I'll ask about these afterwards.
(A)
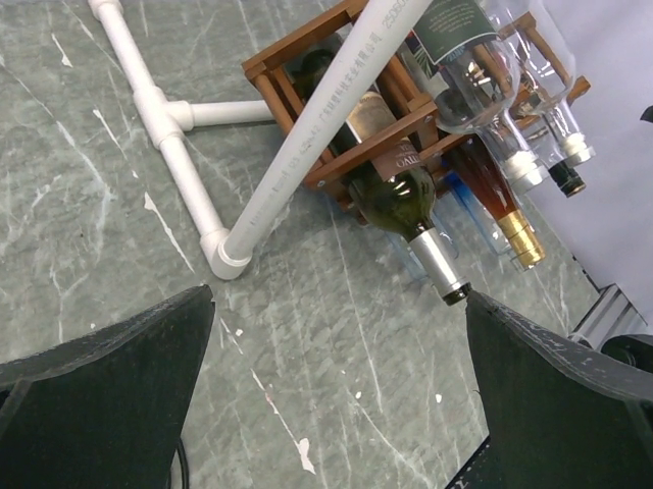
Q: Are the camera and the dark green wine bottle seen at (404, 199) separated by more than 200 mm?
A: Yes
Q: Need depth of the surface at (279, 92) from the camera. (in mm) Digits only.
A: 399
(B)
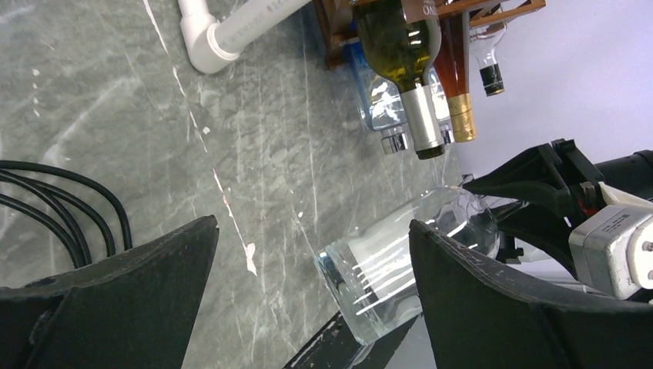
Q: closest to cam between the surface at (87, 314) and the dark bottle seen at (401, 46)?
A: surface at (87, 314)
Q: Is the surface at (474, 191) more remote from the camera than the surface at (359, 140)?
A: No
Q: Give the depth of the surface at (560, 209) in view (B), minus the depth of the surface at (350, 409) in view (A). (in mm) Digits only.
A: -217
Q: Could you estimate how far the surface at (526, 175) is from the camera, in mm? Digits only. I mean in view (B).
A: 298
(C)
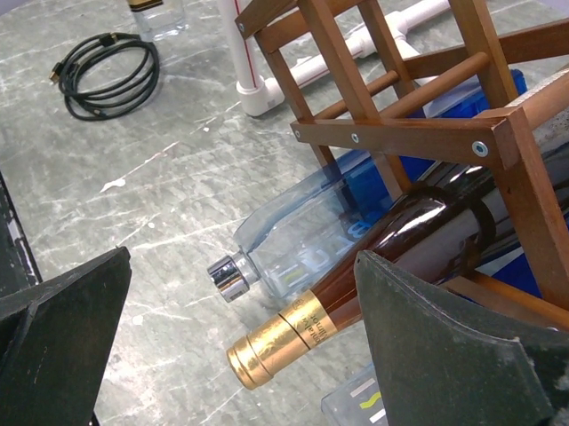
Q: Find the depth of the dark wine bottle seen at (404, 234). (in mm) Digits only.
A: 228
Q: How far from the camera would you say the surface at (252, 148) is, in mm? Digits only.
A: 463
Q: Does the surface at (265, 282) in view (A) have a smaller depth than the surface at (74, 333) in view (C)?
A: No
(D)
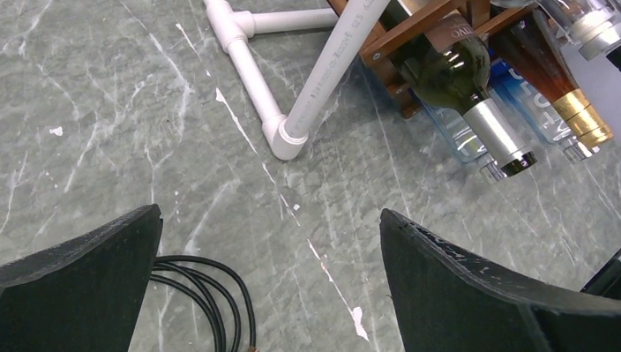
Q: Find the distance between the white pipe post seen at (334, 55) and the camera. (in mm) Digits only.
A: 299
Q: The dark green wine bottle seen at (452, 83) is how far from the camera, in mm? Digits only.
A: 351
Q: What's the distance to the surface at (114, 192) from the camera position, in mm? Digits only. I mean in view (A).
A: 458
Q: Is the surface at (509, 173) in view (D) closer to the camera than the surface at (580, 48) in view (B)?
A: Yes
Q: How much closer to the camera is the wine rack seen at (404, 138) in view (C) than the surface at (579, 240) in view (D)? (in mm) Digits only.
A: 324
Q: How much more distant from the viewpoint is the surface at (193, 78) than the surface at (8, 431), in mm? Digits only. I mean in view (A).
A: 506
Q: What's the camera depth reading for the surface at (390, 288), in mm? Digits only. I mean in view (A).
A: 549
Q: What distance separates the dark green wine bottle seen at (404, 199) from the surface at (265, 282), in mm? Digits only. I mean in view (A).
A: 183
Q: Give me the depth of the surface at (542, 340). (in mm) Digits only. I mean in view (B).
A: 58
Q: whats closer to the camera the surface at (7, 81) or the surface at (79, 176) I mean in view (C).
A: surface at (79, 176)
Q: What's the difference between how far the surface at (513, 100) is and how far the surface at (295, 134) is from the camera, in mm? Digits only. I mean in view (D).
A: 149
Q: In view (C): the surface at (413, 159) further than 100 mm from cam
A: Yes
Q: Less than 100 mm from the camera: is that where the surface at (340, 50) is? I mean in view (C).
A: No
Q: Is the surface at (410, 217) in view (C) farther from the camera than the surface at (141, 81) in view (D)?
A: No
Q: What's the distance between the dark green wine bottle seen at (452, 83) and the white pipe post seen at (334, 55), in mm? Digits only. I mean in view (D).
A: 121
